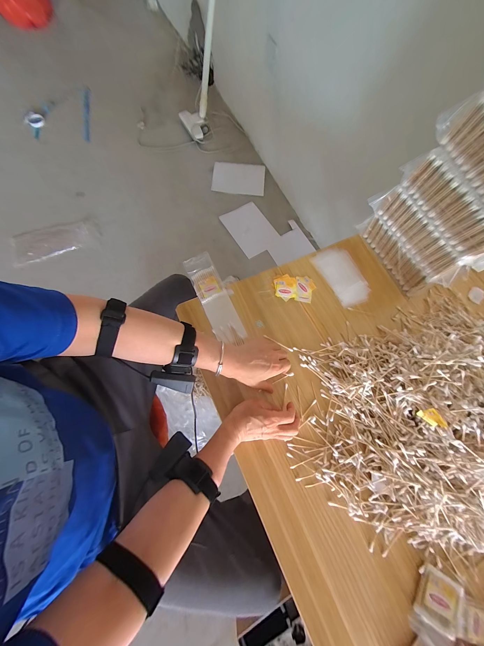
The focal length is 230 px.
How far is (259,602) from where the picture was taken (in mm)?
398

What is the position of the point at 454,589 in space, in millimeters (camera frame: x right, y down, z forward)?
(344, 431, 368)

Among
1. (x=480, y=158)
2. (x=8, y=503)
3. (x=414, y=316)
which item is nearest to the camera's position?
(x=8, y=503)

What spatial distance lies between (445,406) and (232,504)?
507mm

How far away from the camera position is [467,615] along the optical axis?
368mm

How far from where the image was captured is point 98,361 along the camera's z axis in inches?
17.68

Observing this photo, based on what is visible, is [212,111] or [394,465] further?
[212,111]

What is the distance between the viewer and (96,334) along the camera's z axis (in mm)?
288

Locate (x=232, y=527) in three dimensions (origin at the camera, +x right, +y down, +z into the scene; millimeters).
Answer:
(-19, 397, 441)

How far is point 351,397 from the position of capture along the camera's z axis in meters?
0.45

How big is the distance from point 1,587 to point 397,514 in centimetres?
53.2

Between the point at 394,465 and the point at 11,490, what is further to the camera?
the point at 394,465

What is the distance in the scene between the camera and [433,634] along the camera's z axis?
13.92 inches

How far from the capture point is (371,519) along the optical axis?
409 mm

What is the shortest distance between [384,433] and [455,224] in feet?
1.32

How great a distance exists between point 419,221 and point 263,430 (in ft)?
1.66

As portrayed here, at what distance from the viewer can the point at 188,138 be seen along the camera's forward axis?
5.367 ft

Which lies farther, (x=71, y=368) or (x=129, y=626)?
(x=71, y=368)

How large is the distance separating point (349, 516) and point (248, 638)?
0.67 metres

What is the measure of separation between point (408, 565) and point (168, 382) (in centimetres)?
52.0

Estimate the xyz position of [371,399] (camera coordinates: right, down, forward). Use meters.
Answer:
(0.259, 0.153, 0.453)

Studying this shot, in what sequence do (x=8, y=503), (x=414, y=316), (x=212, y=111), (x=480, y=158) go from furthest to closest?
(x=212, y=111) > (x=414, y=316) > (x=480, y=158) > (x=8, y=503)

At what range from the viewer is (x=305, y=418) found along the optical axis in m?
0.46
